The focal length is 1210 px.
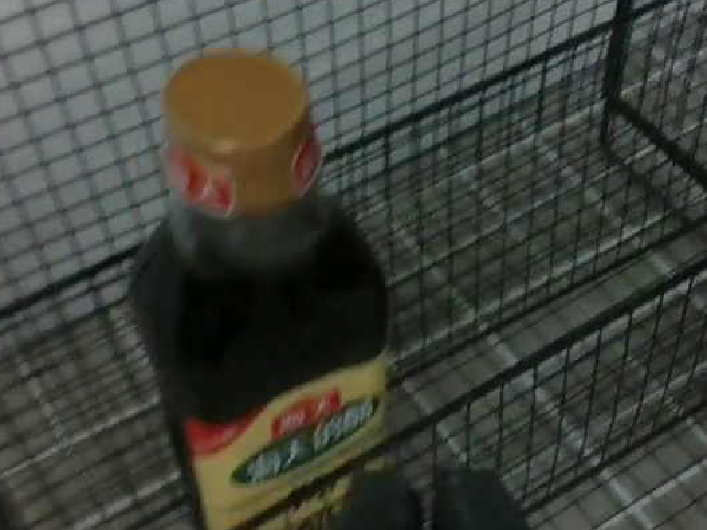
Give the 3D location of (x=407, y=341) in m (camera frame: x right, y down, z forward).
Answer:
(0.025, 0.036, 0.566)

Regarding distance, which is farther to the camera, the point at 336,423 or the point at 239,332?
the point at 336,423

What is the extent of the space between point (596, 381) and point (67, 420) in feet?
0.782

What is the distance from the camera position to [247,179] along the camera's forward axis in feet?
0.904

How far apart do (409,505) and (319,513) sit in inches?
11.60

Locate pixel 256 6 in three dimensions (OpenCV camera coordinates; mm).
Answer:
(-39, -105, 492)

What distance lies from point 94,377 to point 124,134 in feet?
0.397

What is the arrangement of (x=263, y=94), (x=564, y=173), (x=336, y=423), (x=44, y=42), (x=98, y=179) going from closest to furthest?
(x=263, y=94), (x=336, y=423), (x=44, y=42), (x=98, y=179), (x=564, y=173)

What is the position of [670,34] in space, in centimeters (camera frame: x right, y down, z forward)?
(17.7, -12.9, 67.2)

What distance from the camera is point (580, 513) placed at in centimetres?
51.5

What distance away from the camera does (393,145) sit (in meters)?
0.617

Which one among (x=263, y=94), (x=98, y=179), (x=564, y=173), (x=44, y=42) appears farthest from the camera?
(x=564, y=173)

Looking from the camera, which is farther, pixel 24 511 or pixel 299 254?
pixel 24 511

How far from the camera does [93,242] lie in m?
0.541

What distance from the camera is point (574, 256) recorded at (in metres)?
0.593

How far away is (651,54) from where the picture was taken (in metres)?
0.667

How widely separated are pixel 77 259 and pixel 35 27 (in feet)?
0.420

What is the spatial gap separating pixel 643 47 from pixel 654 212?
4.15 inches

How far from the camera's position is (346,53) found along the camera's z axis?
0.542 m

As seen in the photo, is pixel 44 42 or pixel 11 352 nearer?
pixel 44 42

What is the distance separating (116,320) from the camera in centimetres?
57.6

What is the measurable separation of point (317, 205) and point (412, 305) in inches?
11.25

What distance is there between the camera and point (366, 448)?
0.383m
